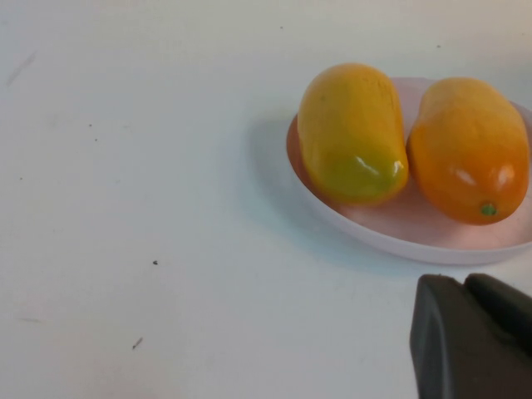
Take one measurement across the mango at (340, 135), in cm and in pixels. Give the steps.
Actual span ≈ 6.1 cm
Edge pixels: (300, 141), (402, 128)
Span in the image = √((402 - 300)² + (141 - 128)²) = 103 px
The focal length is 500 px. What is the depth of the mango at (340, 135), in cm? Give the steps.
Depth = focal length · actual span / span in the image = 500 · 6.1 / 103 = 29.6 cm
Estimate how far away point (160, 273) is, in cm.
28.1
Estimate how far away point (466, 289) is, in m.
0.102
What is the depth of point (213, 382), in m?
0.231
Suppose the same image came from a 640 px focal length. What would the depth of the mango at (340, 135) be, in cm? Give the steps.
Depth = focal length · actual span / span in the image = 640 · 6.1 / 103 = 37.9 cm
